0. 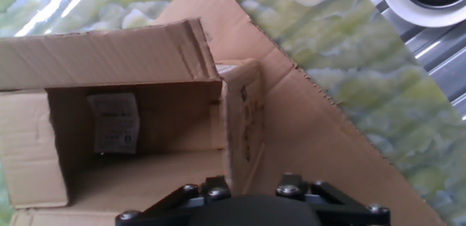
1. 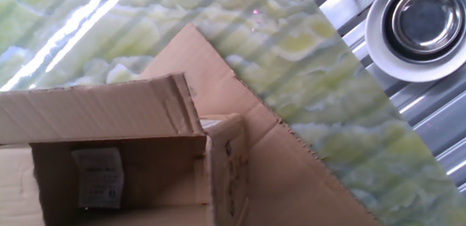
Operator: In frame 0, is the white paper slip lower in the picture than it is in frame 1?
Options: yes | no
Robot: no
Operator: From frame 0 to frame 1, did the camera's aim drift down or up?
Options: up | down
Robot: up
